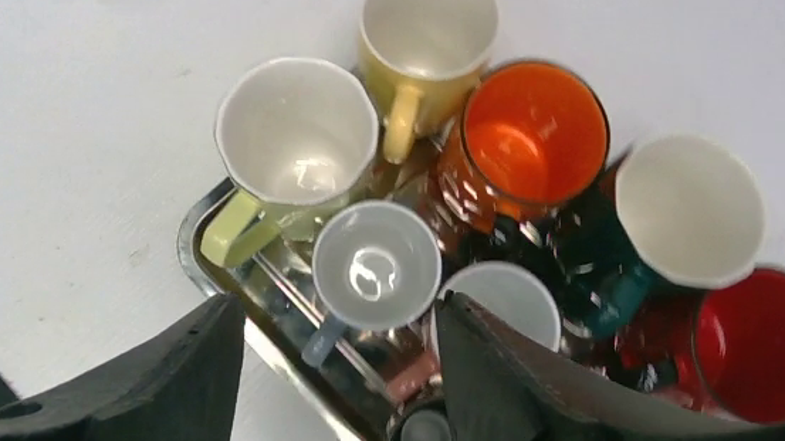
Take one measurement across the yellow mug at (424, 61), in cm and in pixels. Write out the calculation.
Real span ≈ 6.9 cm
Edge pixels: (359, 57), (484, 66)
Span in pixels = sqrt((484 - 359)^2 + (66 - 57)^2) = 125 px
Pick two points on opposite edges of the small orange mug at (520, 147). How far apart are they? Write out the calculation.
Real span ≈ 11.0 cm
Edge pixels: (455, 213), (584, 84)
Span in pixels = sqrt((584 - 455)^2 + (213 - 84)^2) = 182 px
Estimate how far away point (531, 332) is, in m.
0.308
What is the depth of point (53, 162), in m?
0.385
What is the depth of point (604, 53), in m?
0.419
